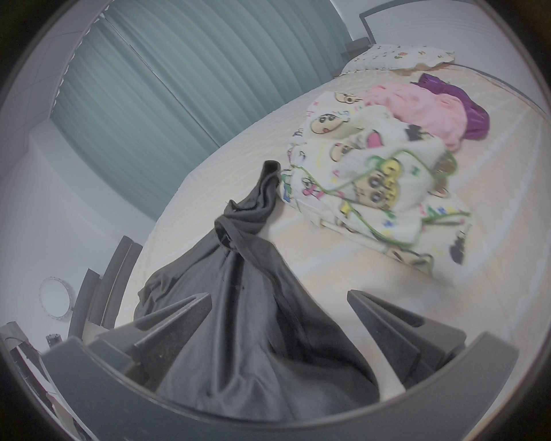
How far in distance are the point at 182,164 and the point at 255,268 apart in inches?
71.29

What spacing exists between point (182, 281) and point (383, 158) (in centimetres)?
35.5

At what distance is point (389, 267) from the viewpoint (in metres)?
0.11

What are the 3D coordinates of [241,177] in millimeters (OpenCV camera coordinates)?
(-94, -121, 405)

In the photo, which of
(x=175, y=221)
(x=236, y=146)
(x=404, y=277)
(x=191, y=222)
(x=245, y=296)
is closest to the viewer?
(x=404, y=277)

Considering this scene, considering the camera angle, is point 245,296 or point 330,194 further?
point 245,296

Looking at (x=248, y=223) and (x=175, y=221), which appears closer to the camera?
(x=248, y=223)

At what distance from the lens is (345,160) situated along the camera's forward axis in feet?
0.42

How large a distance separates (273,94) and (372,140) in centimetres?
147.0

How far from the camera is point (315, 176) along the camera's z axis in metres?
0.16

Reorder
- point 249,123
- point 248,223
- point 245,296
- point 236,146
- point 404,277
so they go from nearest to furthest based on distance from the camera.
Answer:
point 404,277 → point 245,296 → point 248,223 → point 236,146 → point 249,123

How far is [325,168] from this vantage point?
157 mm

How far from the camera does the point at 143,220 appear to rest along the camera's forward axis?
1785mm

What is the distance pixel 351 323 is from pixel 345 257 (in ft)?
0.21

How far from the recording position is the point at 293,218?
0.687ft

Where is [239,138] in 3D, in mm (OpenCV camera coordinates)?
(-235, -545, 891)

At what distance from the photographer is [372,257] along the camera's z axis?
0.411ft

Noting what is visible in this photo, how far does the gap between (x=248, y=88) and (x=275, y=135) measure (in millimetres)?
1055

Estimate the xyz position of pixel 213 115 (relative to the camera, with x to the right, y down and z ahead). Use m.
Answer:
(-0.588, -1.002, 1.172)

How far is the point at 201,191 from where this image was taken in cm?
55.8

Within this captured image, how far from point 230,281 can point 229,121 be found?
152.2cm

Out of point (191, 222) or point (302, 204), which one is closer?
point (302, 204)

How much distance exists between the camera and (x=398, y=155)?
3.41 inches
